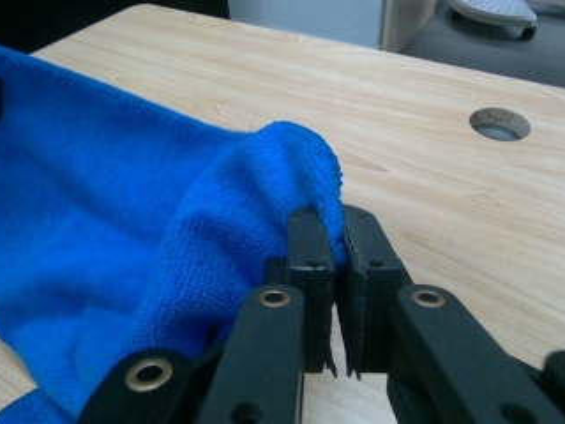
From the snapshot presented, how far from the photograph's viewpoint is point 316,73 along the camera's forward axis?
1.355 feet

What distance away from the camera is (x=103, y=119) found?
0.19 m

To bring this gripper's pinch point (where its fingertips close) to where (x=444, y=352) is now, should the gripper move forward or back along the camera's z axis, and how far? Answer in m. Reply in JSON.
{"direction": "back", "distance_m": 0.057}

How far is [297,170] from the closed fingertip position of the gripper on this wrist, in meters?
0.02

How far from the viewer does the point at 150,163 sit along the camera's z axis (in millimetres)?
187

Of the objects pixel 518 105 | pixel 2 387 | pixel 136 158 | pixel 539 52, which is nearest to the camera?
pixel 136 158

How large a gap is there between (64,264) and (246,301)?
0.15m

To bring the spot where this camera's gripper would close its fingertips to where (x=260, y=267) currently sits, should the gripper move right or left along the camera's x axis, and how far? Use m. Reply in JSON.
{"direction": "left", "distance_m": 0.019}

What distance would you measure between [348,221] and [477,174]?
0.770ft

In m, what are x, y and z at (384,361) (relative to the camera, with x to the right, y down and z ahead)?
(0.021, 0.031, 0.078)

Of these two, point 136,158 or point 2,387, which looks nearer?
point 136,158

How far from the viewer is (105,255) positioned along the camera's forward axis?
18.5 cm

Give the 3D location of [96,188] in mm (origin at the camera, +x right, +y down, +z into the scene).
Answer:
(-93, -12, 194)

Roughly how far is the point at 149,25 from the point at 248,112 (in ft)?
0.92

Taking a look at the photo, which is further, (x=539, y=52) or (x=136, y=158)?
(x=539, y=52)

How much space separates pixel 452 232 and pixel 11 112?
26.7cm

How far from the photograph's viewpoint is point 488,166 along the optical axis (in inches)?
11.59

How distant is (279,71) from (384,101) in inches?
4.91

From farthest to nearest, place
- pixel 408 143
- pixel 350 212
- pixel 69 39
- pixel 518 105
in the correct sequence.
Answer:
pixel 69 39
pixel 518 105
pixel 408 143
pixel 350 212

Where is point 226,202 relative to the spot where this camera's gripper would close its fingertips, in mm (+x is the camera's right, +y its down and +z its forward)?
(-30, -10, 11)

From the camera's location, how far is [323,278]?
0.251 feet

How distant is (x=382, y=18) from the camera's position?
1.43 metres

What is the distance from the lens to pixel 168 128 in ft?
0.60

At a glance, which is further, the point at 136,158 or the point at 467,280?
the point at 467,280

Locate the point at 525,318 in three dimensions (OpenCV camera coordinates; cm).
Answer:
(13.7, 6.0, 21.1)

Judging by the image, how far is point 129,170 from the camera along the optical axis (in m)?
0.19

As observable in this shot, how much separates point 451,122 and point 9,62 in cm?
31.8
